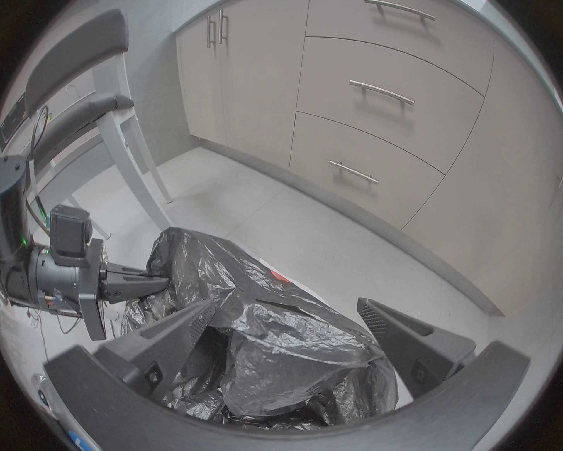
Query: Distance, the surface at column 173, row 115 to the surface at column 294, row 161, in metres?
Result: approx 0.831 m
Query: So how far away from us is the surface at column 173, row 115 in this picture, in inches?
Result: 26.1 in or so.
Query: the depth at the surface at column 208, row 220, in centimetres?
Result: 53.1 cm, roughly.
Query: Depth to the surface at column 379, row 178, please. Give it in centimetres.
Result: Looks like 37.5 cm.
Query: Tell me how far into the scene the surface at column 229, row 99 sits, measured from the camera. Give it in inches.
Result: About 19.5 in from the camera.
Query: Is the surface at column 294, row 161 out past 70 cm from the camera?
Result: No
